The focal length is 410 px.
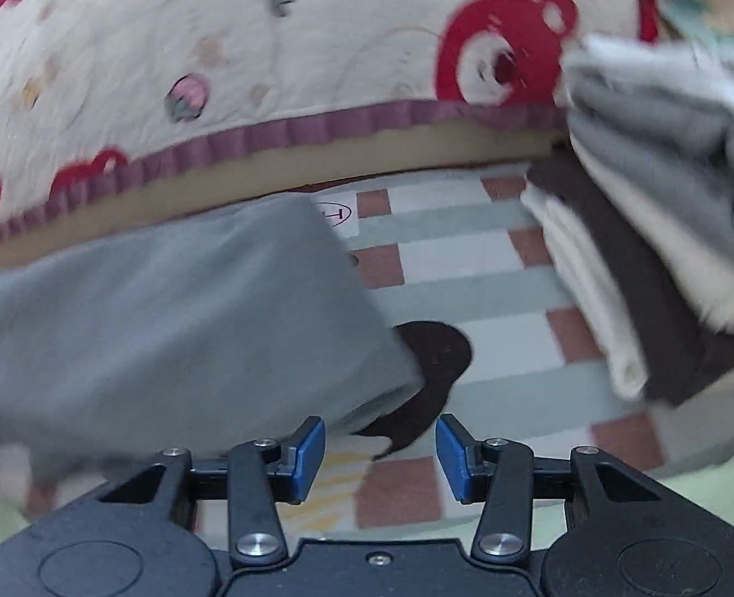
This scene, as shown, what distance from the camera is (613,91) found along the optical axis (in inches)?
10.57

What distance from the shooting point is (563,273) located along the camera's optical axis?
384 mm

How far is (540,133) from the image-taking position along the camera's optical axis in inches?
21.53

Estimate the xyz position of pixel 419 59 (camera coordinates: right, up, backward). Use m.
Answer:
(0.064, 0.308, -0.470)

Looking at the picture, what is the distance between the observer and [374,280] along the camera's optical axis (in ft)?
1.506

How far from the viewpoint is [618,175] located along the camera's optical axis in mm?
289

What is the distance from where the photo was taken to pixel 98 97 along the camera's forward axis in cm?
45.1

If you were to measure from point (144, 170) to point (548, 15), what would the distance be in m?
0.611

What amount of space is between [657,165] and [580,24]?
1.096ft

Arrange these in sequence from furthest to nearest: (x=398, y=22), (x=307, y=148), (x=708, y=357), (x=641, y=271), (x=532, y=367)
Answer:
(x=307, y=148)
(x=398, y=22)
(x=532, y=367)
(x=641, y=271)
(x=708, y=357)

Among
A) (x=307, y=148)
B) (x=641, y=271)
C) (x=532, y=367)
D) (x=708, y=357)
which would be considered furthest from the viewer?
(x=307, y=148)

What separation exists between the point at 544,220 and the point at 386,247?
0.187 m

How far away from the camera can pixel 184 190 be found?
58.4 cm

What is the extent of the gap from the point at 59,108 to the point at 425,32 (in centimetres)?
52.8

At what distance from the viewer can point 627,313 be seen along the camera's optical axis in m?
0.278

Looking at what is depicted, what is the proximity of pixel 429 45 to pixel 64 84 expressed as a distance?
0.512 meters

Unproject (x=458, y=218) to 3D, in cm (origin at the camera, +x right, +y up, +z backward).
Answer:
(11.6, 10.3, -51.7)

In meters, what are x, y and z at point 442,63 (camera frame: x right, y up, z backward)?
(0.094, 0.304, -0.469)

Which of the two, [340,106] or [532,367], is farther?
[340,106]

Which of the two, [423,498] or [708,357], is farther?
[423,498]

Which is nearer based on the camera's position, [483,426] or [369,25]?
[483,426]

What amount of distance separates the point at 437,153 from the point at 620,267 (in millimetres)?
353

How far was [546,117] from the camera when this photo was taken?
0.517 m
